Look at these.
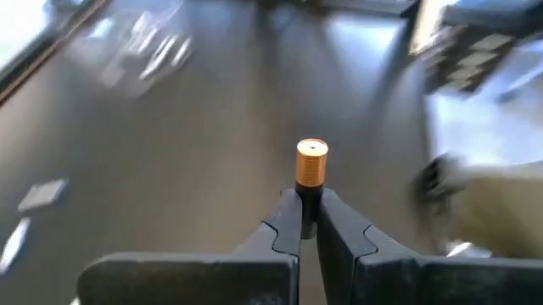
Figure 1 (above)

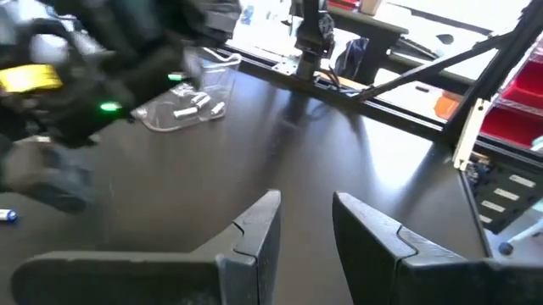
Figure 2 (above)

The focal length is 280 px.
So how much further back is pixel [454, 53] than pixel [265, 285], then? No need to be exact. 46 cm behind.
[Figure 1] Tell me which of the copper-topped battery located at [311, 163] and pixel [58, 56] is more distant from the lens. Pixel [58, 56] is further.
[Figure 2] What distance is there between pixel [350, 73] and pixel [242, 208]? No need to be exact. I get 81 cm.
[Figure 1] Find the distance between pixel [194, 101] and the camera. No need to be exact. It's about 48 cm away.
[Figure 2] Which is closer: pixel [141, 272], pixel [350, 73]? Closer: pixel [141, 272]
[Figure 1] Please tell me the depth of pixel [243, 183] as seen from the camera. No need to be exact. 40 cm.
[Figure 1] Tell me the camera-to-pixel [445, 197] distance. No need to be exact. It's roughly 38 cm from the lens.
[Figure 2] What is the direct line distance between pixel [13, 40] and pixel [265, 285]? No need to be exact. The distance is about 22 cm.
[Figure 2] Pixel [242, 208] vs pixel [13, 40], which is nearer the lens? The nearer one is pixel [13, 40].
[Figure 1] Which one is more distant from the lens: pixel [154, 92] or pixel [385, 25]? Pixel [385, 25] is farther.
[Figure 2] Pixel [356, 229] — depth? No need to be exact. Its depth is about 8 cm.
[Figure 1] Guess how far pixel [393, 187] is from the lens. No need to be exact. Roughly 40 cm from the viewpoint.
